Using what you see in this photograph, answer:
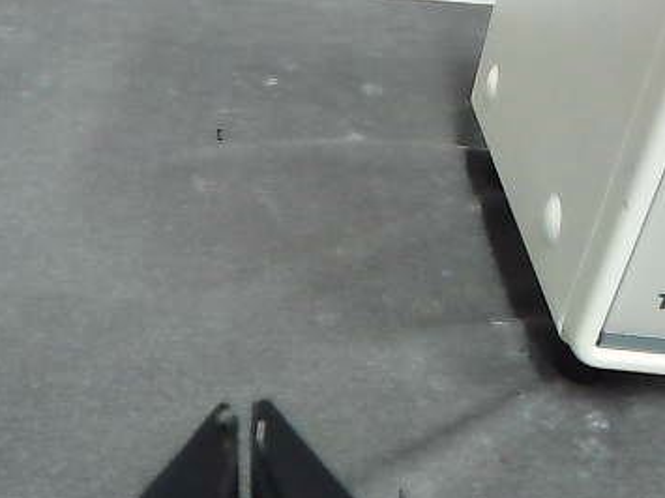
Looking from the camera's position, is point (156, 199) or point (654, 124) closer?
point (654, 124)

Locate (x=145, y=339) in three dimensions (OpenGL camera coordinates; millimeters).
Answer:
(-69, -34, -312)

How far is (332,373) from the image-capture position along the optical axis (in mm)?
313

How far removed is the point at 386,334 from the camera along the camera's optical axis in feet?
1.102

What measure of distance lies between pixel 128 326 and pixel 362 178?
165 millimetres

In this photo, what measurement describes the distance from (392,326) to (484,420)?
0.176 feet

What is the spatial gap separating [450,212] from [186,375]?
17.3 centimetres

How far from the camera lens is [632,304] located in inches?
11.33

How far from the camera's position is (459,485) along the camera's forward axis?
27.9cm

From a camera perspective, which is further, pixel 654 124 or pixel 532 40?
pixel 532 40

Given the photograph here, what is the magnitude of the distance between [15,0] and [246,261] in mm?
351

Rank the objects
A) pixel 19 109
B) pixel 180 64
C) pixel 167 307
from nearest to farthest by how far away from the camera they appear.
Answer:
1. pixel 167 307
2. pixel 19 109
3. pixel 180 64

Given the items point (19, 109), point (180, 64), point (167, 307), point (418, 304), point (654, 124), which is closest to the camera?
point (654, 124)

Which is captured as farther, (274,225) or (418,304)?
(274,225)

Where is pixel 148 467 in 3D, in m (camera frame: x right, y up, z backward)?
(-0.057, -0.068, -0.264)

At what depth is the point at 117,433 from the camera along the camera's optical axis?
0.272 m

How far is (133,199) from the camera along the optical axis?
1.285 feet

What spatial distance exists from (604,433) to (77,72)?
1.171 feet

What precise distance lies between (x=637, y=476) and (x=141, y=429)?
163 mm

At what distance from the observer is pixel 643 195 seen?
266mm

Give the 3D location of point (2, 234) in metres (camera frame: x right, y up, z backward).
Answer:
(-0.141, 0.006, -0.353)

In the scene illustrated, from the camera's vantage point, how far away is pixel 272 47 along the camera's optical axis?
575mm

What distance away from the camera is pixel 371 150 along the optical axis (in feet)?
1.521
